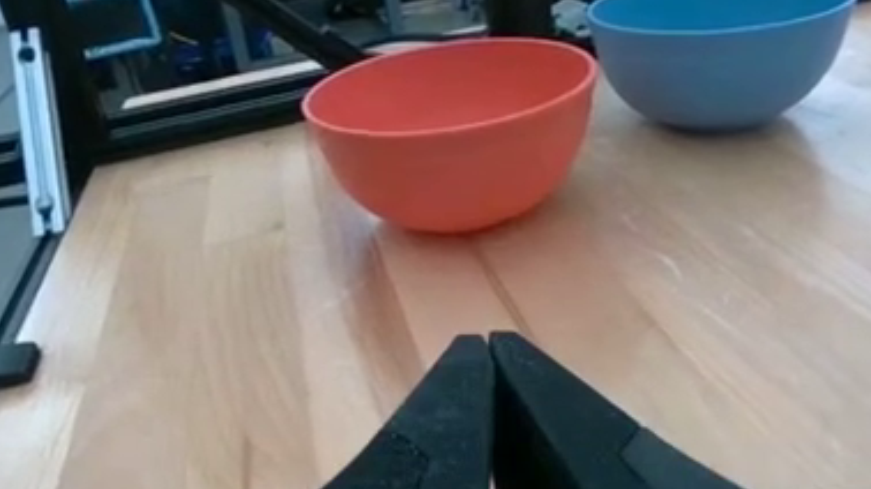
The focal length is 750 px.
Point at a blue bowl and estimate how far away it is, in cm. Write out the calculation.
Location: (726, 42)
Endpoints: (597, 50), (837, 50)
Span in pixels = 837 - 597 = 240 px
Physical span: about 12.5 cm
Distance = focal length * physical span / span in pixels = 750 * 12.5 / 240 = 39.1 cm
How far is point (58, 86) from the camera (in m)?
0.524
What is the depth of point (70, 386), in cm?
31.8
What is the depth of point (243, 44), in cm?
246.8
